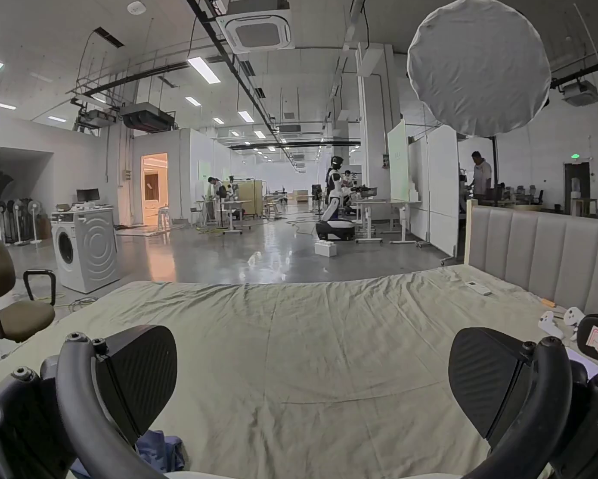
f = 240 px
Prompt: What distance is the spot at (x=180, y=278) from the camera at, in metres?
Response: Approximately 2.802 metres

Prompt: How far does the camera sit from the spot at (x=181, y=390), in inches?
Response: Approximately 19.6 inches

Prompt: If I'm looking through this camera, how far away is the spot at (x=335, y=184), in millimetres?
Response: Approximately 4371 millimetres

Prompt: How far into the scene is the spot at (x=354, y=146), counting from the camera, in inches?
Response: Approximately 286.5 inches

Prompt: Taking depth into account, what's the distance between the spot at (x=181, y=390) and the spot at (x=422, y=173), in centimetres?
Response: Approximately 416.3 centimetres

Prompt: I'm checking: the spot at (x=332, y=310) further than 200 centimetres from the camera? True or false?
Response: False

